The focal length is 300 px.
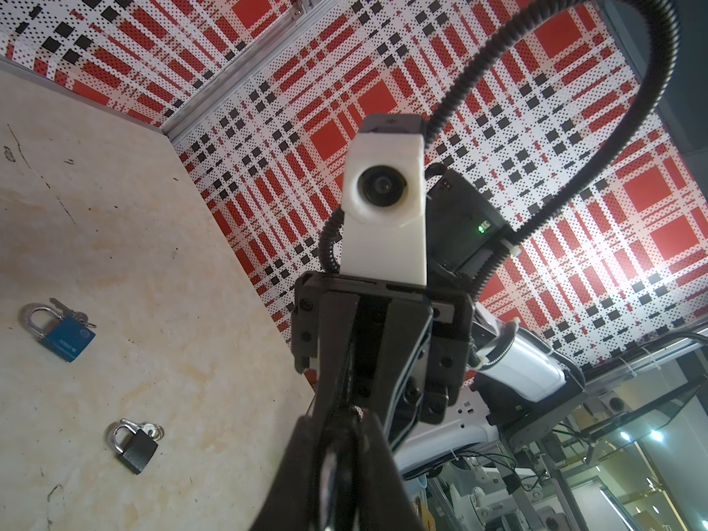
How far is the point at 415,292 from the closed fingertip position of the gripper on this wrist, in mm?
91

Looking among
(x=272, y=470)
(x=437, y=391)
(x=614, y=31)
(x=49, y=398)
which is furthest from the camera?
(x=614, y=31)

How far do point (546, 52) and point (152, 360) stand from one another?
912mm

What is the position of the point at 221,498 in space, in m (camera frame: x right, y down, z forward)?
(-0.174, 0.284, 0.382)

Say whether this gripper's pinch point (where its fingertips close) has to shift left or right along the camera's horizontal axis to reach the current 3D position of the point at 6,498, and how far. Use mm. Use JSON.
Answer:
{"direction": "left", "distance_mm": 266}

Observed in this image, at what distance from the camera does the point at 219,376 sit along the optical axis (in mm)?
481

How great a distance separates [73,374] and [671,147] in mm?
1067

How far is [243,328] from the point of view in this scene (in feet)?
1.980

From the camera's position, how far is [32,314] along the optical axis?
0.285 meters

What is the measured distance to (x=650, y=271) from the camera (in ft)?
2.261

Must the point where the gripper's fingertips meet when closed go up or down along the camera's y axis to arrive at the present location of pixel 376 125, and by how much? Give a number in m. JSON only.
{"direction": "up", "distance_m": 0.108}

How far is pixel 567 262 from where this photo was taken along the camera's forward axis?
0.706 m

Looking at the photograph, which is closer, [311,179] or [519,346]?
[519,346]

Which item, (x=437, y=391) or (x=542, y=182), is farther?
(x=542, y=182)

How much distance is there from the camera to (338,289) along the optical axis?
0.160 metres

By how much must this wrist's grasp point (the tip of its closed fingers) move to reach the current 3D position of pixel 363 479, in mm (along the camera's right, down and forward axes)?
(9, -4, -25)

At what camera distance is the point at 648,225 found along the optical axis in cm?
67.8

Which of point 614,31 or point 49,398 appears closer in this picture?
point 49,398

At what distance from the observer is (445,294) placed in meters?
0.168

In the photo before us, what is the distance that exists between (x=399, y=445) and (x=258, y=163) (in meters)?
0.745

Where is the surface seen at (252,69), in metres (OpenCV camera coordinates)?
(-0.254, -0.456, 0.724)

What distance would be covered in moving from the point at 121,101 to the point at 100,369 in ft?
1.862

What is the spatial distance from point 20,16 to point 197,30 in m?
0.269

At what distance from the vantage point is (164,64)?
60.7 centimetres

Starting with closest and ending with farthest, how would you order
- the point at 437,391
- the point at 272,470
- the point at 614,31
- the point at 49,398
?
the point at 437,391 < the point at 49,398 < the point at 272,470 < the point at 614,31

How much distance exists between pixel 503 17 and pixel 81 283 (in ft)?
2.942

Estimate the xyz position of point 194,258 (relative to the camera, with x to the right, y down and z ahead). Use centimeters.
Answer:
(-31.7, -1.4, 57.1)
